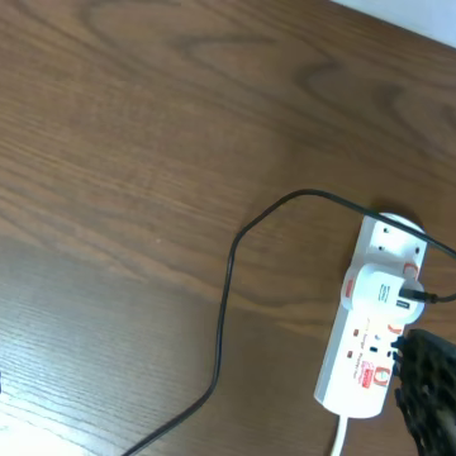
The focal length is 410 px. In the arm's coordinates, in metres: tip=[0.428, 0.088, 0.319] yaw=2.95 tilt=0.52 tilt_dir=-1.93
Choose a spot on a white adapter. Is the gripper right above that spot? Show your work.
White adapter: at (374, 316)
Going straight down, the gripper lands at: (149, 287)
Gap right in the picture ≈ 0.206 m
Gap up in the picture ≈ -0.023 m
Picture right, in the arm's axes = (cos(yaw), sin(yaw)) = (cos(2.95), sin(2.95)) = (-0.982, 0.190)
Picture up, in the arm's axes = (-sin(yaw), cos(yaw)) = (-0.190, -0.982)
Move = gap right · picture right + gap up · picture up = 0.206 · (-0.982, 0.190) + (-0.023) · (-0.190, -0.982) = (-0.198, 0.062) m
Goal = tip + move = (0.428, 0.088) + (-0.198, 0.062) = (0.230, 0.150) m
Length of the move = √((-0.198)² + 0.062²) = 0.207 m
Lined up (within 0.02 m)? 0.207 ≥ 0.02, so no
